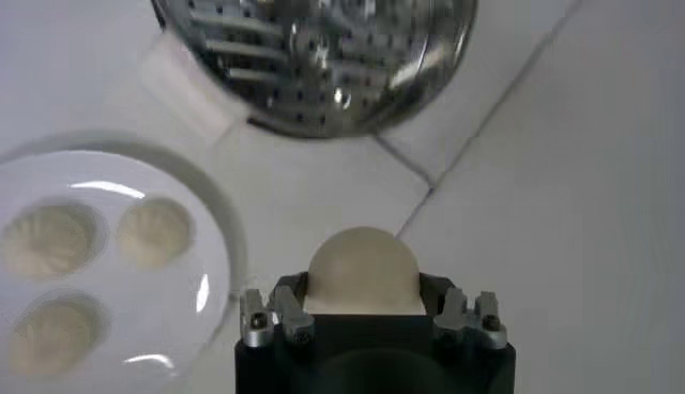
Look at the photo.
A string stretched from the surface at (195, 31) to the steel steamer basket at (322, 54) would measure 129 mm.
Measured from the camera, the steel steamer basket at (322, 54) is 384 mm away.
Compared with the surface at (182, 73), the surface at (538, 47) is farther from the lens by 225 mm.
